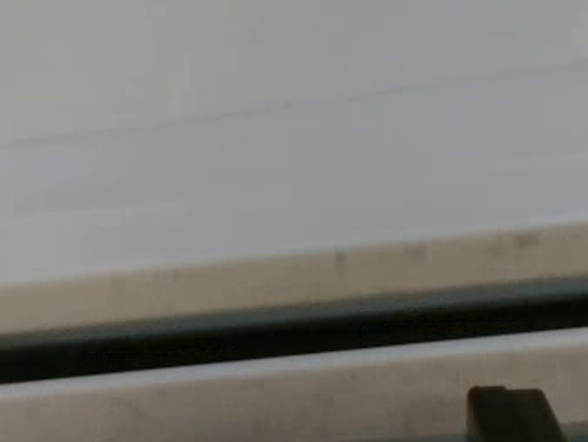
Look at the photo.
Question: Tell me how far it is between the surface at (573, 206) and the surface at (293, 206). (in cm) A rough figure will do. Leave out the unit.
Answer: 6

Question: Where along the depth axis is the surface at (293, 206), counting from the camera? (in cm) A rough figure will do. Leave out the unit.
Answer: 23

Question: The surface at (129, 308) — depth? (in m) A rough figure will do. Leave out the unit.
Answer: 0.23

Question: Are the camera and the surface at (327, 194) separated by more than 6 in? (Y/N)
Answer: Y

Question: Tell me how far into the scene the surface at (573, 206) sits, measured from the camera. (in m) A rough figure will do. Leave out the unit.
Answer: 0.22

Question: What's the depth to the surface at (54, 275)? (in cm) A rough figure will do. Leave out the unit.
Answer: 23

